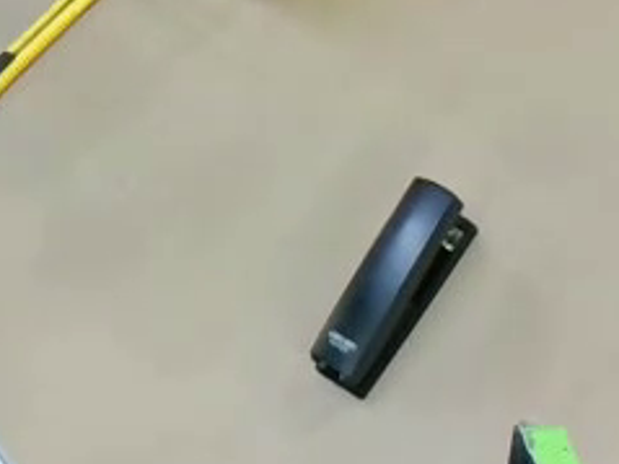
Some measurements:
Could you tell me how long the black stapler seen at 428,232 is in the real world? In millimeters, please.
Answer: approx. 115mm
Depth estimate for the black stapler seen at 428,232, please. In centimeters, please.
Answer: approx. 48.2cm
